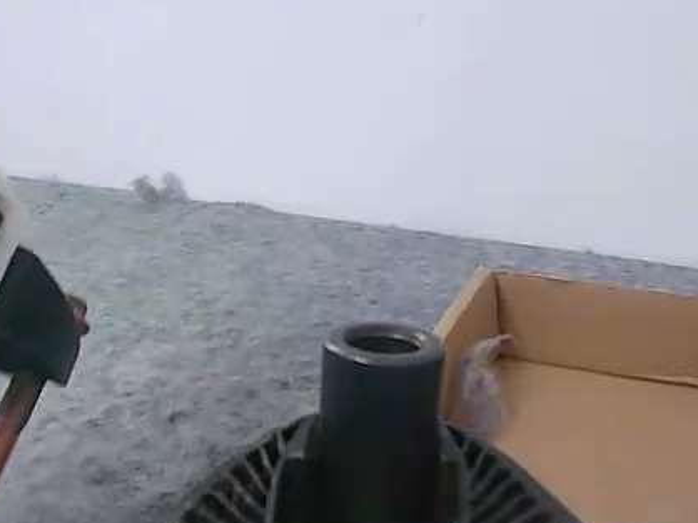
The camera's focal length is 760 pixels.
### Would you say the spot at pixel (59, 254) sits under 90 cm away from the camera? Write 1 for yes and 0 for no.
1

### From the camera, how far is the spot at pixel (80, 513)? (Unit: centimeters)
26.7 cm

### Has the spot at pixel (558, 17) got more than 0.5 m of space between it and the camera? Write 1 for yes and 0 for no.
0

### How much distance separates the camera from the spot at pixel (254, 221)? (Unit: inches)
20.2 in

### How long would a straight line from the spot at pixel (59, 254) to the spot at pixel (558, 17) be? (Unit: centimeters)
32.8 cm

